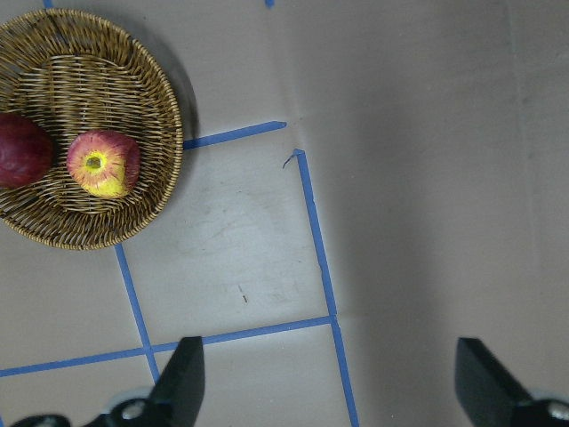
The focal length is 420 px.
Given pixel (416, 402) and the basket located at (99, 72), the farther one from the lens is pixel (416, 402).
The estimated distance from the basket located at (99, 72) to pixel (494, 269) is 499 mm.
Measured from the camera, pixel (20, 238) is 507 mm away.
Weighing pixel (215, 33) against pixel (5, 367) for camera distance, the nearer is pixel (215, 33).
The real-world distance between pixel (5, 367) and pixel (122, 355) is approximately 165 mm.
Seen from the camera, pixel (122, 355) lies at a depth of 535 mm.
